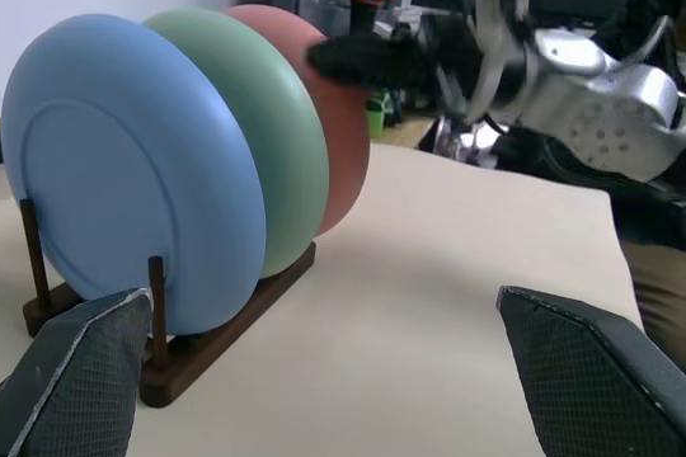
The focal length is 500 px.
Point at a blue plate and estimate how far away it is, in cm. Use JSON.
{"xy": [125, 147], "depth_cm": 23.1}
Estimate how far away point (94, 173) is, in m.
0.25
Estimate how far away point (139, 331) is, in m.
0.10
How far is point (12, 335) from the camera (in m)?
0.32
